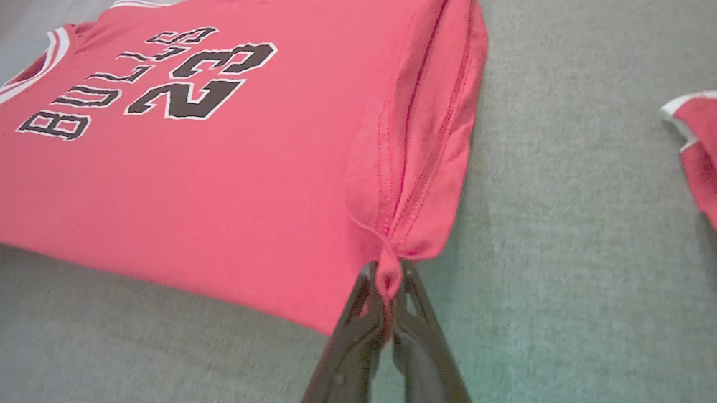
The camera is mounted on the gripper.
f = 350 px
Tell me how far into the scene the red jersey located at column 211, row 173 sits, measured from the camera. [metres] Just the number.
0.200
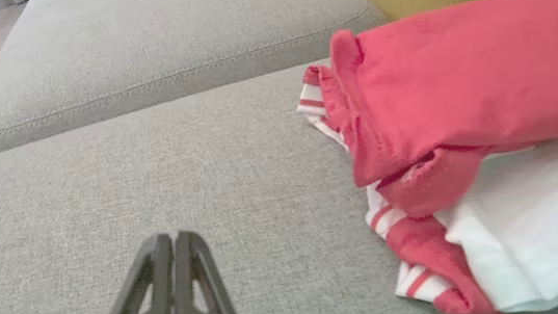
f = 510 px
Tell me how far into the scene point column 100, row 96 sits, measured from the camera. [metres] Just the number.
0.564
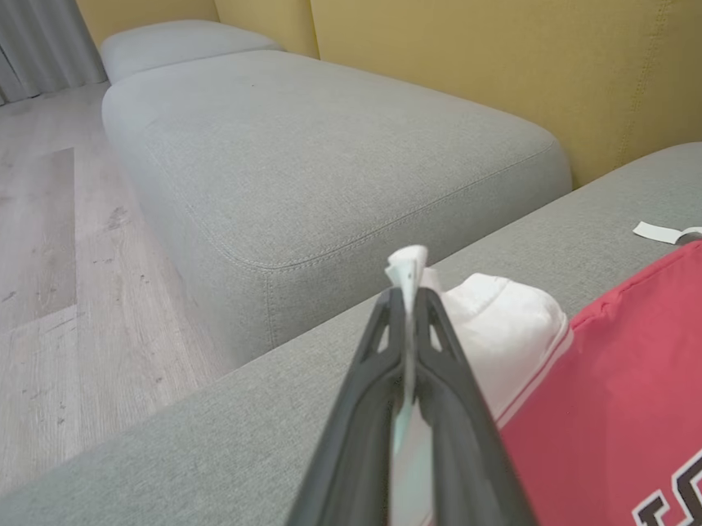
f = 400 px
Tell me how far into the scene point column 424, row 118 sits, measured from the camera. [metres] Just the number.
0.615
